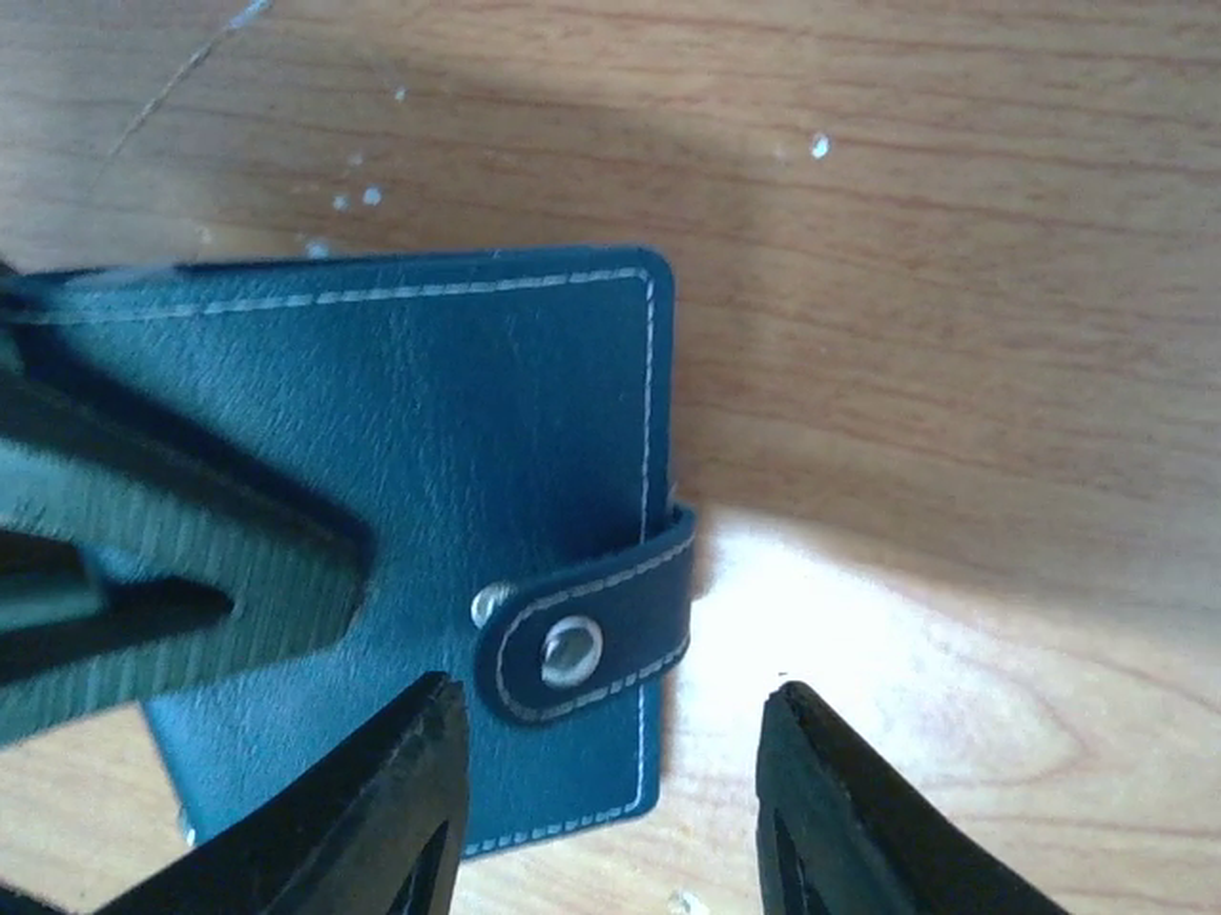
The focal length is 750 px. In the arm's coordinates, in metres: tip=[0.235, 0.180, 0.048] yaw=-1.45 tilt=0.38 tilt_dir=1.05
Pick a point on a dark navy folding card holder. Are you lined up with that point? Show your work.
Dark navy folding card holder: at (460, 401)
Going straight down, the gripper lands at: (651, 654)
Gap right in the image ≈ -0.022 m
Gap up in the image ≈ 0.038 m
Image right, in the arm's axes = (cos(yaw), sin(yaw)) = (cos(-1.45), sin(-1.45)) = (0.121, -0.993)
Image up, in the arm's axes = (-sin(yaw), cos(yaw)) = (0.993, 0.121)
Move = gap right × image right + gap up × image up = -0.022 × (0.121, -0.993) + 0.038 × (0.993, 0.121) = (0.035, 0.026) m
Target = tip + move = (0.235, 0.180) + (0.035, 0.026) = (0.270, 0.206) m
Length of the move = √(0.035² + 0.026²) = 0.044 m
Lined up (within 0.02 m)? 0.044 ≥ 0.02, so no
